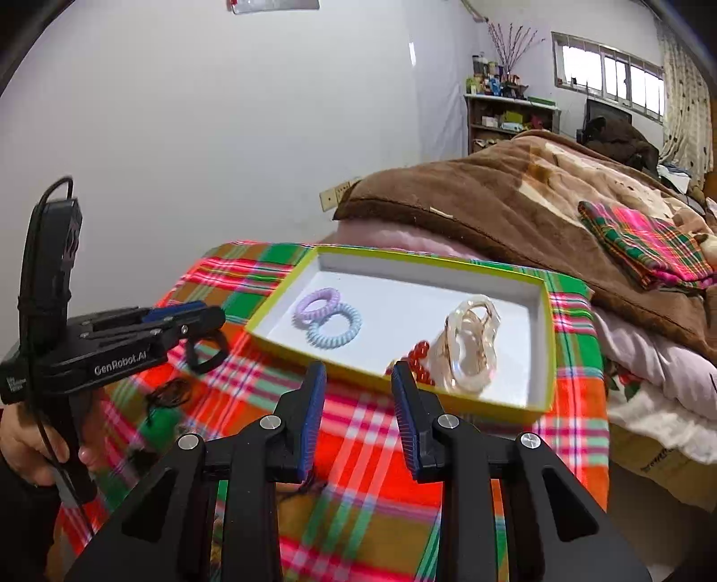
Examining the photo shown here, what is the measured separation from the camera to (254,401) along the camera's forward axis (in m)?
0.230

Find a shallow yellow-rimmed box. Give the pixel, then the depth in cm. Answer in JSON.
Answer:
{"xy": [287, 286], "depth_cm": 30.6}

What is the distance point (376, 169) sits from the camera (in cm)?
130.3

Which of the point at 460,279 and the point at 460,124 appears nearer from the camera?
the point at 460,279

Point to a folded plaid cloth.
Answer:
[645,250]

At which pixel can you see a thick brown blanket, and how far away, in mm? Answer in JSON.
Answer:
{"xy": [515, 215], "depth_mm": 427}

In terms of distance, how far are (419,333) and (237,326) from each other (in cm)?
20.8

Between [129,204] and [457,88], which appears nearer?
[129,204]

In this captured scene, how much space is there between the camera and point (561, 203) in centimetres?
48.5

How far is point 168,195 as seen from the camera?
2.258 feet

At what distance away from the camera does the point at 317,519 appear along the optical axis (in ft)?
0.488

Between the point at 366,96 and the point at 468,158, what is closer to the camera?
the point at 468,158

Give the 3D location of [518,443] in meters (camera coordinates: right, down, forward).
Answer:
(0.049, 0.043, 0.064)

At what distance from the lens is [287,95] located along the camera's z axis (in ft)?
2.646

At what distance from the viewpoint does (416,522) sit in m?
0.139

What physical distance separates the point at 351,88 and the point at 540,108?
4.930 feet

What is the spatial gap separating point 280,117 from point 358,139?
1.401 feet

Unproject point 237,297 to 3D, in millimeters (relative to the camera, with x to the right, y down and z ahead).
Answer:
(-162, -5, 351)

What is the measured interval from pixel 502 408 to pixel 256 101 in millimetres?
1078

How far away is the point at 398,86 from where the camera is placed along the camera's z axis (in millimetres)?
1137
